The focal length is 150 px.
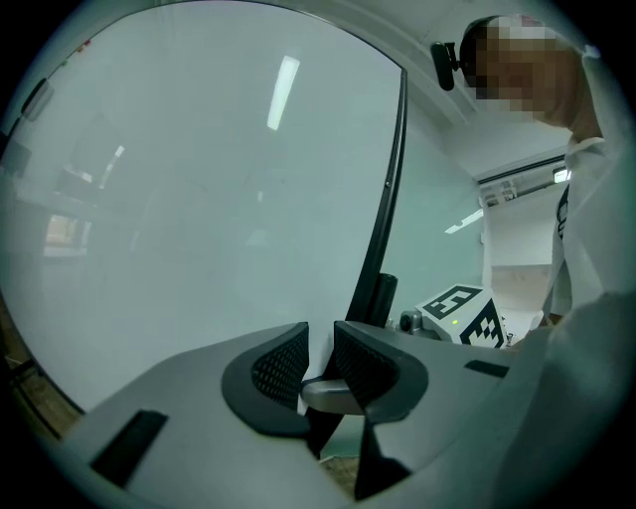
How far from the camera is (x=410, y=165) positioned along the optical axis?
2.601ft

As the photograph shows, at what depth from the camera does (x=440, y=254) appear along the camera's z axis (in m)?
0.714

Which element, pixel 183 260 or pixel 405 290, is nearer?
pixel 183 260

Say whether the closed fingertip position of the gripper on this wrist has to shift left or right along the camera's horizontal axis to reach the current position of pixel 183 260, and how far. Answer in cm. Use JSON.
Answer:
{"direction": "left", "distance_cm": 24.6}

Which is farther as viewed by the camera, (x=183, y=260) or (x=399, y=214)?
(x=399, y=214)

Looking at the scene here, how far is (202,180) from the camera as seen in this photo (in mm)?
216

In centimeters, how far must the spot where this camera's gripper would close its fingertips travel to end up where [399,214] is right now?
79.8

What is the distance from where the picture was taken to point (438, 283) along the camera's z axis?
2.271 feet

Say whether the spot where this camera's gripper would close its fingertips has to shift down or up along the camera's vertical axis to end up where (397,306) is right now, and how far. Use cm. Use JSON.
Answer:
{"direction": "down", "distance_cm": 21.4}

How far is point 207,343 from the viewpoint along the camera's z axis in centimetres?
22.3

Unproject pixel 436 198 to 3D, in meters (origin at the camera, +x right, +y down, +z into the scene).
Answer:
(0.729, -0.338, 0.767)

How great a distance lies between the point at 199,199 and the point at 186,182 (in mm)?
43

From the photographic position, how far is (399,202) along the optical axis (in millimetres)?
747

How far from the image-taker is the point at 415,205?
750 millimetres

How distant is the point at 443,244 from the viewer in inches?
28.50

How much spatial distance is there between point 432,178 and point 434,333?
42.78 inches

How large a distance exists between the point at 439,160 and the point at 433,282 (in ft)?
2.952

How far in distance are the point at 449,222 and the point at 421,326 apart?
0.962m

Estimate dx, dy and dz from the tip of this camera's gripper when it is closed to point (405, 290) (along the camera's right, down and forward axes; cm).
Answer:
(42.5, 13.9, 57.2)

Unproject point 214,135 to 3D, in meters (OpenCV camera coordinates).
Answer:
(-0.207, -0.230, 0.214)

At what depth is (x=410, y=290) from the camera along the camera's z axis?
26.87 inches

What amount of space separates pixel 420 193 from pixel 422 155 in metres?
0.353

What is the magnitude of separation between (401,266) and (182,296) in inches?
32.34

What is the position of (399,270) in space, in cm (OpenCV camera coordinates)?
(40.1, 9.2, 69.4)
